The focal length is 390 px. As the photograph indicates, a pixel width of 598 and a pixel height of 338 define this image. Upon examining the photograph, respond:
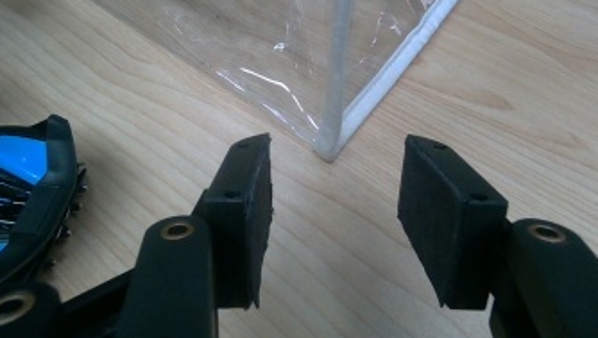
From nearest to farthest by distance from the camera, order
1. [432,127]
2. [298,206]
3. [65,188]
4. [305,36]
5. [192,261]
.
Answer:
[192,261] → [65,188] → [298,206] → [432,127] → [305,36]

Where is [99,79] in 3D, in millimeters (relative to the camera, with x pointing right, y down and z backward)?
(-100, -45, -191)

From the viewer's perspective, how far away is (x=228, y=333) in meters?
0.14

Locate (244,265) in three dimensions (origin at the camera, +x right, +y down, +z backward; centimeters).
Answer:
(-1.1, 1.9, -7.6)

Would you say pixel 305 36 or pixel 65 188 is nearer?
pixel 65 188

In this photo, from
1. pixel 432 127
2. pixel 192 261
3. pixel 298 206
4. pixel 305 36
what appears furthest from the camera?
pixel 305 36

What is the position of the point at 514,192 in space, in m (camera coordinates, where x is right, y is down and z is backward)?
(0.093, 0.010, -0.168)

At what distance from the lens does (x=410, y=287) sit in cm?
14.6

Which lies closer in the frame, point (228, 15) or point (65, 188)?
point (65, 188)

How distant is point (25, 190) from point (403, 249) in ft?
0.45

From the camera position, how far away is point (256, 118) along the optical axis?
182mm

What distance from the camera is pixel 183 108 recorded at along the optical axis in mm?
184

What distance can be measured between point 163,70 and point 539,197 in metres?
0.19

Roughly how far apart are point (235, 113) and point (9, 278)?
0.353 ft

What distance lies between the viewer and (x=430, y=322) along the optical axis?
14.0 centimetres

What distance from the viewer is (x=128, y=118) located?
0.18 meters

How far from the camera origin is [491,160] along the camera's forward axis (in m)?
0.18

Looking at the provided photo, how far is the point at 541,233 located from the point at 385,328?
0.274 feet

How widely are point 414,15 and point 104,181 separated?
18.8 centimetres

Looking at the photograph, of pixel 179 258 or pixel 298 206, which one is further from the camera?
pixel 298 206

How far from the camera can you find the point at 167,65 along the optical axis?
19.8cm

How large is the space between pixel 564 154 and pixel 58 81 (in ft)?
0.81

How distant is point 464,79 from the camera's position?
20.1 cm
